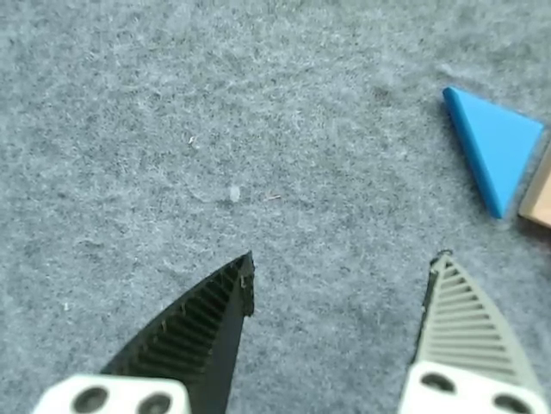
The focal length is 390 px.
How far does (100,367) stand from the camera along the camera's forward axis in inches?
6.10

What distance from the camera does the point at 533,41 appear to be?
0.134 meters

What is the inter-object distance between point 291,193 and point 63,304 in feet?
0.330

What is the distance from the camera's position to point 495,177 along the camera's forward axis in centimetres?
13.0

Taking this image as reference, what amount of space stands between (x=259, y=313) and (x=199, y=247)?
3.4cm

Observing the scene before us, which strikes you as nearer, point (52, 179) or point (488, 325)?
point (488, 325)

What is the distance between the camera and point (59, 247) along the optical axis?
153mm

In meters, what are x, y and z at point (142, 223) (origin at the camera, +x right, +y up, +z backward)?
(-0.051, -0.006, -0.150)

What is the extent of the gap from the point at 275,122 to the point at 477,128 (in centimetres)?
6.8

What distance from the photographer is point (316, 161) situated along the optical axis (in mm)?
143

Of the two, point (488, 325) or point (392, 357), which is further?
point (392, 357)

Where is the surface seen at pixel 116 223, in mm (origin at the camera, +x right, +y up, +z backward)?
(-61, -6, -151)

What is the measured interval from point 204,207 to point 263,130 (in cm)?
3.6

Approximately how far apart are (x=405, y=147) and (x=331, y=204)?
34mm

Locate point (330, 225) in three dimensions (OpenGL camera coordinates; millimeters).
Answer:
(21, -7, -144)

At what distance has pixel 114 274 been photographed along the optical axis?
152 mm

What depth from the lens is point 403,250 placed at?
143mm

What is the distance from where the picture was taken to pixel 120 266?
0.498ft

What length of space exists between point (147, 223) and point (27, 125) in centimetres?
6.0

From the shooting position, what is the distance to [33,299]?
0.156 metres

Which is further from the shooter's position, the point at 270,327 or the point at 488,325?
the point at 270,327
